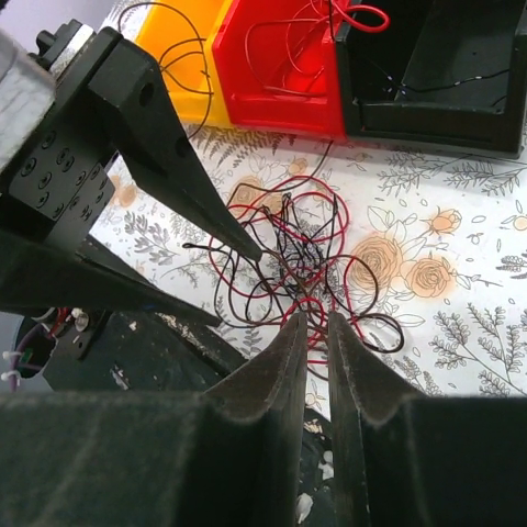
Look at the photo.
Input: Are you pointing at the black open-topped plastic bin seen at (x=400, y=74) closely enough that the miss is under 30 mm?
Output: No.
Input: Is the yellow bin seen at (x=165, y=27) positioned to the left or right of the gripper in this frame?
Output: Left.
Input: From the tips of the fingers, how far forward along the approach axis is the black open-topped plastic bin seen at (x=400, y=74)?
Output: 241 mm.
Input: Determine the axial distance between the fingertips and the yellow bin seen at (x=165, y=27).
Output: 368 mm.
